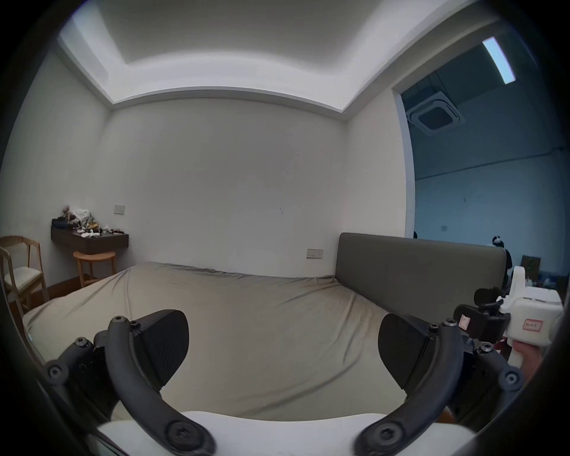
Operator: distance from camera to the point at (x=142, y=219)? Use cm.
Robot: That's 133 centimeters.
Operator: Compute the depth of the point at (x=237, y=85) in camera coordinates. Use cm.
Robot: I'd estimate 139 centimeters.
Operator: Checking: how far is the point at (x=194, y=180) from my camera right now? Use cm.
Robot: I'd estimate 144 centimeters.
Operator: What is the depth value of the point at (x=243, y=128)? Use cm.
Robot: Approximately 152 centimeters.
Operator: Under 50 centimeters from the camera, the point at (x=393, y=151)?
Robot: No.
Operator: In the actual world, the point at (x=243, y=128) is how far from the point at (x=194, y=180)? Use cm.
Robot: It's about 72 centimeters.
